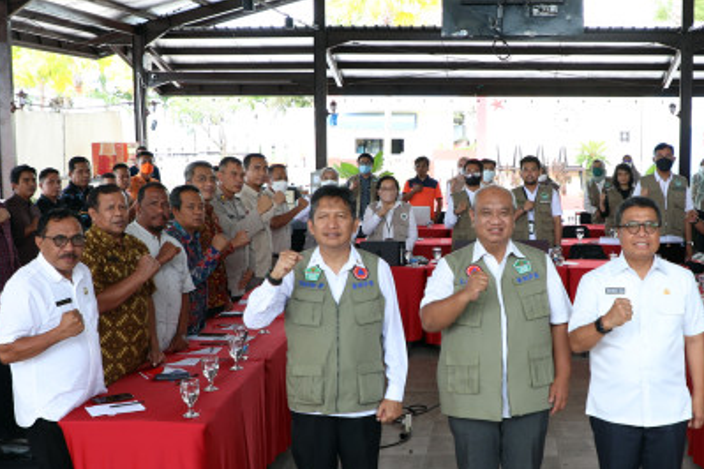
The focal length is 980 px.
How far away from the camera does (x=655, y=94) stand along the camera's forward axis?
16227 millimetres

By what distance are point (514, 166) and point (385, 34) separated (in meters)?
4.62

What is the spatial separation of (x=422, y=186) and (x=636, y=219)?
827cm

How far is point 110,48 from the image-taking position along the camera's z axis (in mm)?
17370

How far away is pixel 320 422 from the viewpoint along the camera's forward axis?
11.9 feet

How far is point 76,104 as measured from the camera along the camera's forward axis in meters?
30.7

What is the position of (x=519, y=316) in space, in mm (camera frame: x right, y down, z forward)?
(608, 298, 3488)

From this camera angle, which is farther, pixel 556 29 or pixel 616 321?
pixel 556 29

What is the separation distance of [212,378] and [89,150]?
1336 centimetres

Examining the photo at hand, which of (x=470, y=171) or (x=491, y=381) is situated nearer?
(x=491, y=381)

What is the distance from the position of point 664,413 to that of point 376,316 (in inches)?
43.7

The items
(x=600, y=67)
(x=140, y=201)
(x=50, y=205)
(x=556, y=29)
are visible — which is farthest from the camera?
(x=600, y=67)

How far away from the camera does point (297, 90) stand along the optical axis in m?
17.1

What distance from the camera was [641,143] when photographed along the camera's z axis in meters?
19.3

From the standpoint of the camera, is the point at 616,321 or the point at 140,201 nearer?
the point at 616,321

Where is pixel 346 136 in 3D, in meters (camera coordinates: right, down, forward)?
(-0.06, -1.93, 19.68)

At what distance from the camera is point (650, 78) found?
1624cm

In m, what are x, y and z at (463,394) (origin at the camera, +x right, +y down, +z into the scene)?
(0.41, 0.58, 3.52)

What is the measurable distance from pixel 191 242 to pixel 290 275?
69.2 inches

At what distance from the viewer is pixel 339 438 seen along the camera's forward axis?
3676 millimetres

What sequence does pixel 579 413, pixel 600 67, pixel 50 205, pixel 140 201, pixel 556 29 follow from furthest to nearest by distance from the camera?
pixel 600 67, pixel 556 29, pixel 50 205, pixel 579 413, pixel 140 201

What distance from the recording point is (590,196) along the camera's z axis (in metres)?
12.6

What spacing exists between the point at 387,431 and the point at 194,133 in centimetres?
2829
